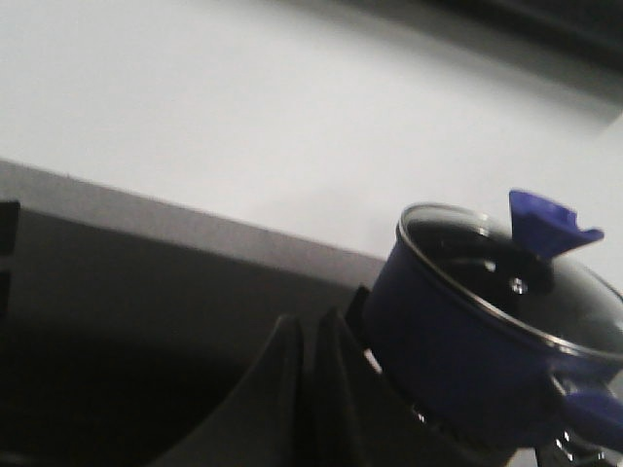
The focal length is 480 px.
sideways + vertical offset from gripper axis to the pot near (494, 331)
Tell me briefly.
Shift 3.6 inches to the right and 2.6 inches down.
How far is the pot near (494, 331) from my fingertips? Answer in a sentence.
The distance separating the pot near (494, 331) from the fingertips is 6.1 inches.
